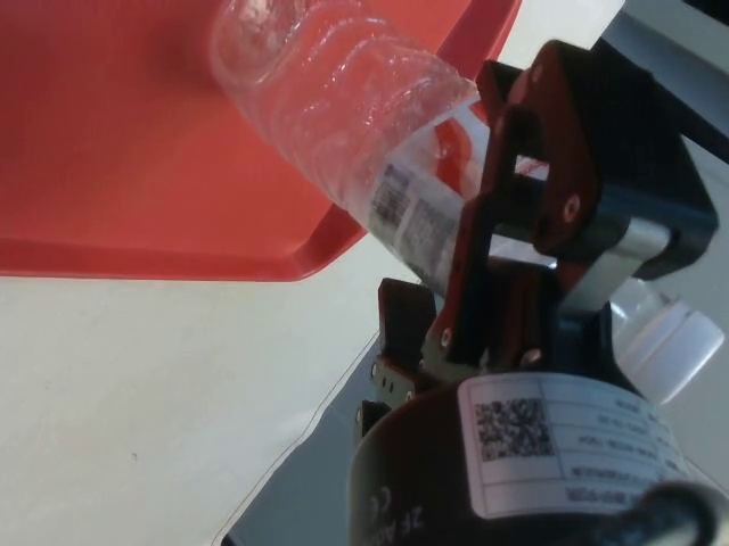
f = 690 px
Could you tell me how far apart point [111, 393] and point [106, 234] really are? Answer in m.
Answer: 0.139 meters
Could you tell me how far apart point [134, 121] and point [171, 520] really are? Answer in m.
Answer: 0.463 meters
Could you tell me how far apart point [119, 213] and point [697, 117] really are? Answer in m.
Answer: 1.098 meters
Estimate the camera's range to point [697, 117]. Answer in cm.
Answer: 116.2 centimeters
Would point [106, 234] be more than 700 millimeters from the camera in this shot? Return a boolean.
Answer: false
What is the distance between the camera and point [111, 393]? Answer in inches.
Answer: 16.9 inches
